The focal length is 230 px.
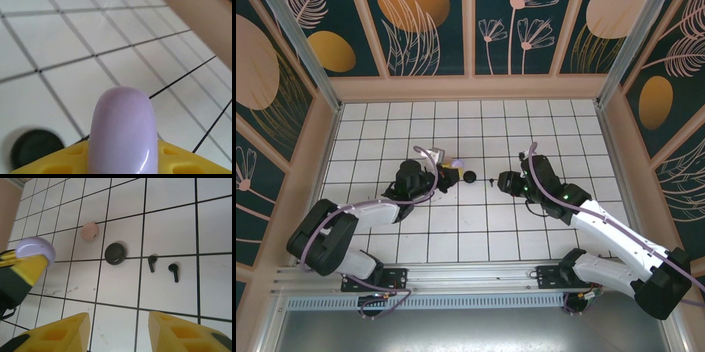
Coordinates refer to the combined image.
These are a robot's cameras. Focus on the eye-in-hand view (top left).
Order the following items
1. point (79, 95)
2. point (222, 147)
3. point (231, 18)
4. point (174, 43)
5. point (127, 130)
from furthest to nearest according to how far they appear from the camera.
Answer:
point (231, 18) > point (174, 43) > point (222, 147) > point (79, 95) > point (127, 130)

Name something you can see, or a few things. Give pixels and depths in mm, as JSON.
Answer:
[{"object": "lilac charging case", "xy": [122, 148], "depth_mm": 64}]

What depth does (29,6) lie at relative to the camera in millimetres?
344

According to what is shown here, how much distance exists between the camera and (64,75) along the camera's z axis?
300 mm

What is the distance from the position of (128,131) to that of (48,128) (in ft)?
0.647

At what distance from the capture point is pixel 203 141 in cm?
36.6

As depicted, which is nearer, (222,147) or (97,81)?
(97,81)

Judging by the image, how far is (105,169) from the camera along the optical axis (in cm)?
6.4

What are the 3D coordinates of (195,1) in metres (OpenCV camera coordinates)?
(0.243, -0.261, 0.678)

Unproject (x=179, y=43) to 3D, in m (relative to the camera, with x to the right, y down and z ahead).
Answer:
(0.152, -0.105, 0.542)

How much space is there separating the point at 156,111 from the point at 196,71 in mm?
204

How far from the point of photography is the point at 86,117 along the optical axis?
279 millimetres

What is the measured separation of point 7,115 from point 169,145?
0.192 m

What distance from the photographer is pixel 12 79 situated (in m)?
0.257

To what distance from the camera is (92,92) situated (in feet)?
1.005

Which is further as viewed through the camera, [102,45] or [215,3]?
[215,3]

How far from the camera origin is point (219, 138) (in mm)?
393

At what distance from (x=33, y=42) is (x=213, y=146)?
314 millimetres
